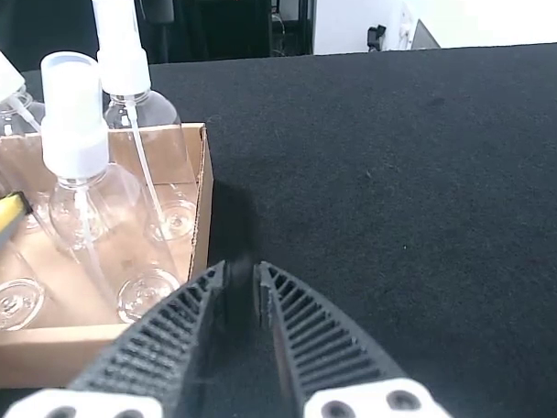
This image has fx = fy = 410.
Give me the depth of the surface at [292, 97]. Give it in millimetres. 353 millimetres
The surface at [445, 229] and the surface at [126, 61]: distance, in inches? 7.9 inches
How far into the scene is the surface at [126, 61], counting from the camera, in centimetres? 18.5 centimetres
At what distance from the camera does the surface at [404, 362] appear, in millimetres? 208 millimetres
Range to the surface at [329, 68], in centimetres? 38.0 centimetres
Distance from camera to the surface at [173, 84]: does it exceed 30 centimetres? yes
